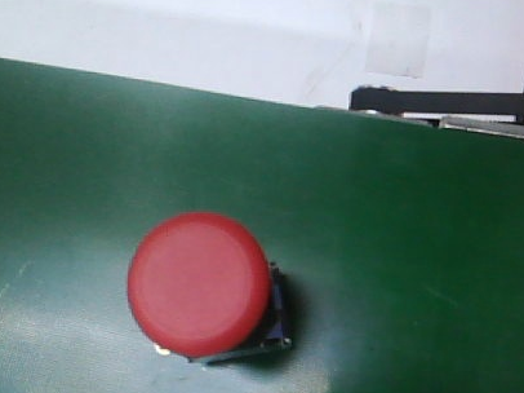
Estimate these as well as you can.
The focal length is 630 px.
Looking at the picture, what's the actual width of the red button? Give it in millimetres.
38
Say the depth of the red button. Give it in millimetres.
166
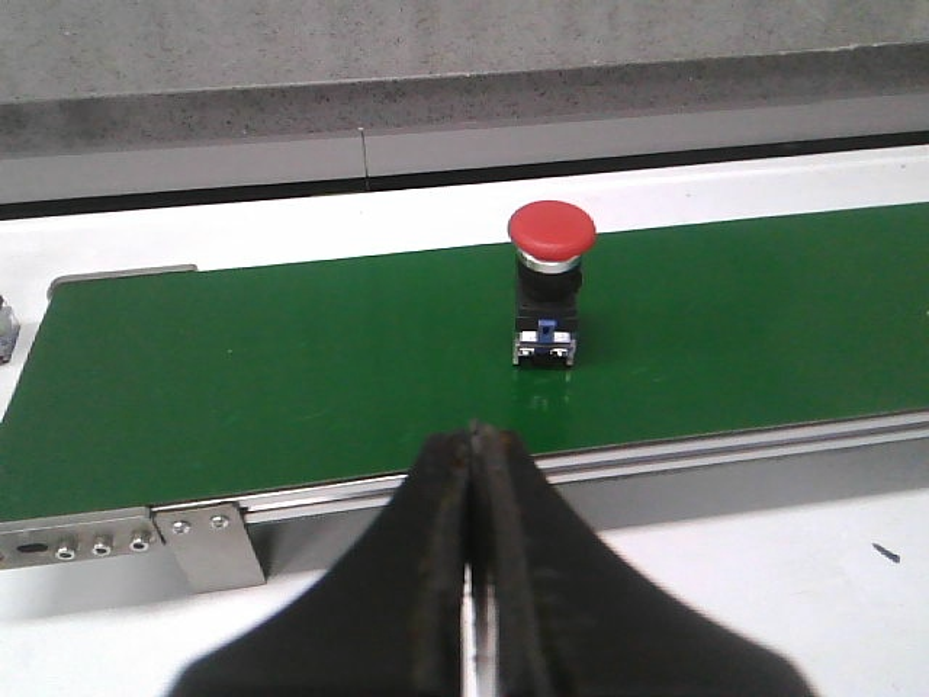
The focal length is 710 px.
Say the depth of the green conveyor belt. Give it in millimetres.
341
